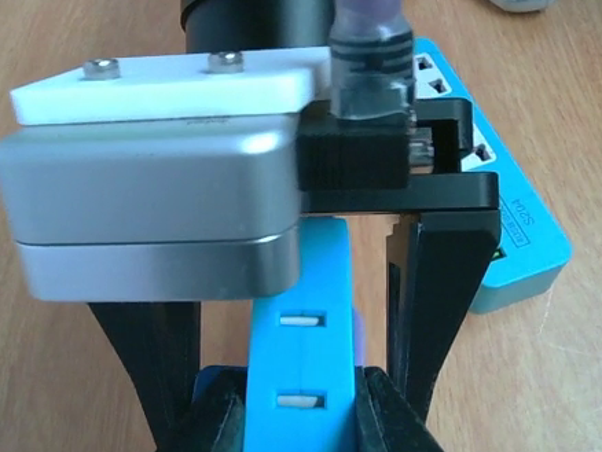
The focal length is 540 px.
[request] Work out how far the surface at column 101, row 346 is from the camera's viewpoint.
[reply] around 10.6 inches
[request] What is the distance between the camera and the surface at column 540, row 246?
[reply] around 9.5 inches
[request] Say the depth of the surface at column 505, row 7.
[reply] around 14.0 inches
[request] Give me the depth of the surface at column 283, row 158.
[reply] around 2.7 inches
